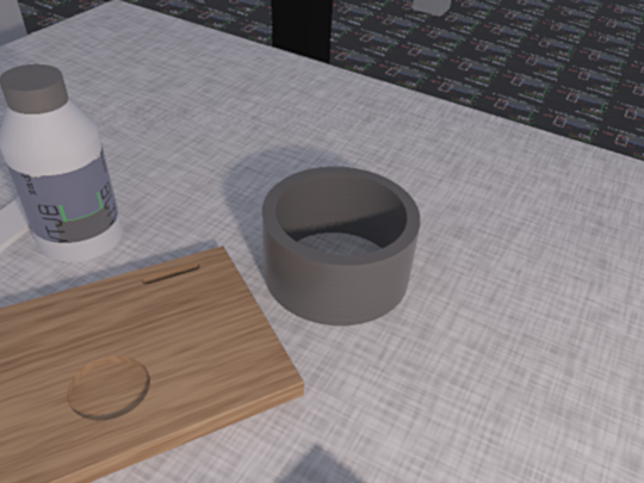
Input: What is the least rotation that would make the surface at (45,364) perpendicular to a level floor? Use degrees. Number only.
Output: 90
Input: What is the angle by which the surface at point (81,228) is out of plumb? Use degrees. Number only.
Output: 0
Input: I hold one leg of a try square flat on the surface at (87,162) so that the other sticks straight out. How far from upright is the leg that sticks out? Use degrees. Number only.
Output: 89
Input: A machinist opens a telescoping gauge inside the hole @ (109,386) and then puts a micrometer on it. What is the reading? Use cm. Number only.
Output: 4
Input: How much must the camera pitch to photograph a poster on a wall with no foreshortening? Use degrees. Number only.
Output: 41
